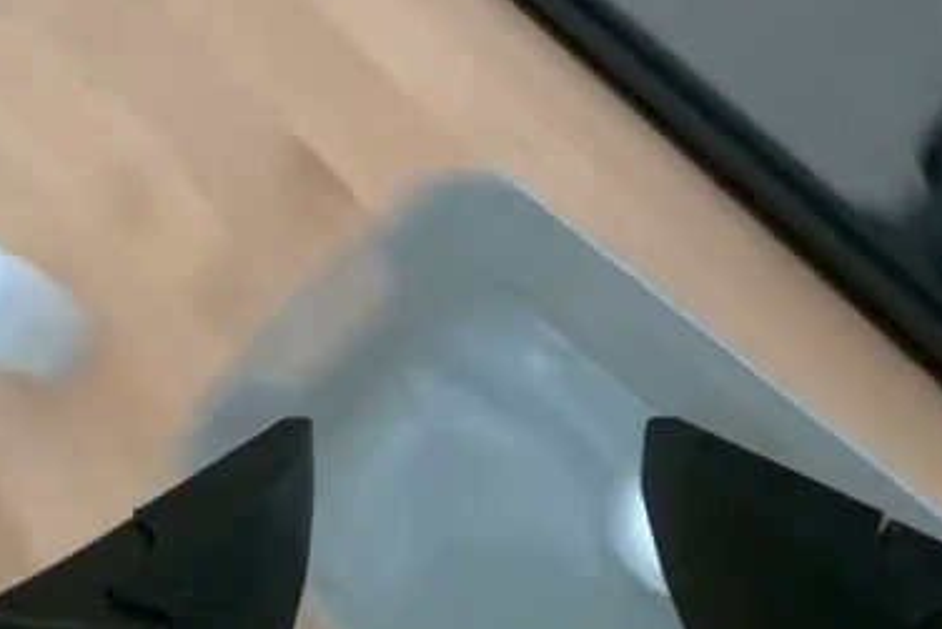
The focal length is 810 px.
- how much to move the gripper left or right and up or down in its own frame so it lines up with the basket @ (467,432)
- 0.016 meters right and 0.096 meters down.
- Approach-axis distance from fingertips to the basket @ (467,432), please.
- Approximately 0.176 meters.
